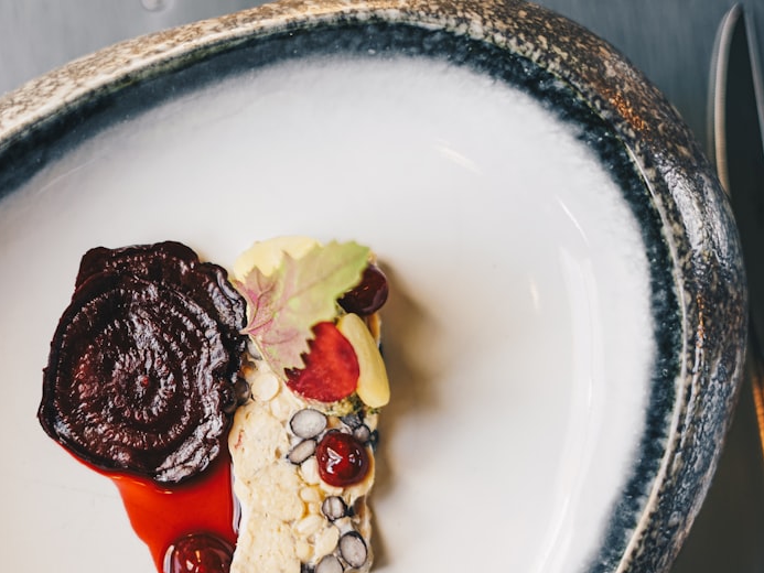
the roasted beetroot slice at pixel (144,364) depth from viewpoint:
12.9 in
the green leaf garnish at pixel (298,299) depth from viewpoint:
12.0 in
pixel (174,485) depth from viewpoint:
13.0 in
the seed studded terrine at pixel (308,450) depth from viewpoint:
12.6 in
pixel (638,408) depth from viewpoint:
12.3 in
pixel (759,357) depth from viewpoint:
13.9 in
